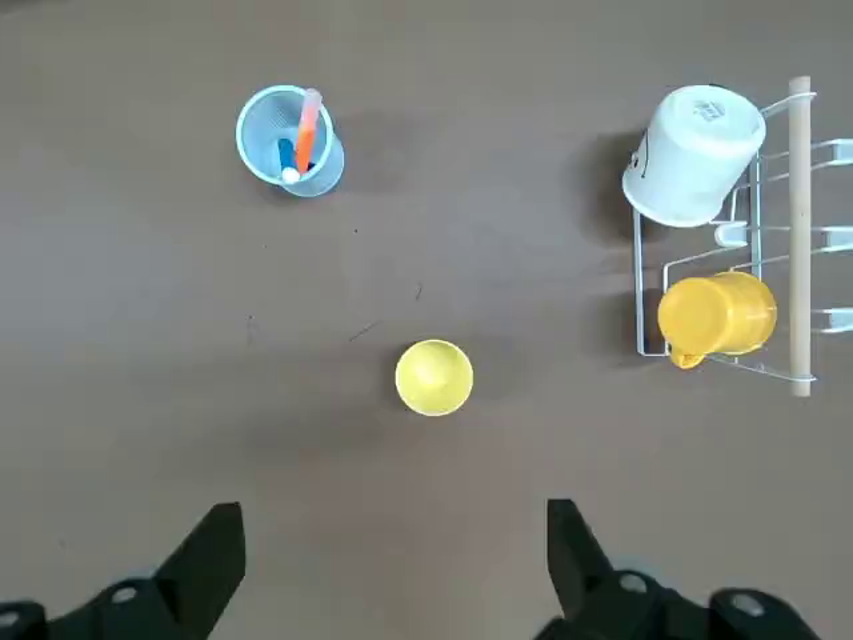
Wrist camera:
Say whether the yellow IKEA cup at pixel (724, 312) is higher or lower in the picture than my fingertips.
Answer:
higher
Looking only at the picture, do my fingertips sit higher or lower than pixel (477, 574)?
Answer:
higher
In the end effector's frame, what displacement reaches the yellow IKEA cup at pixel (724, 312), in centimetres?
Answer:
right by 24.8 cm / up by 3.2 cm / forward by 26.7 cm
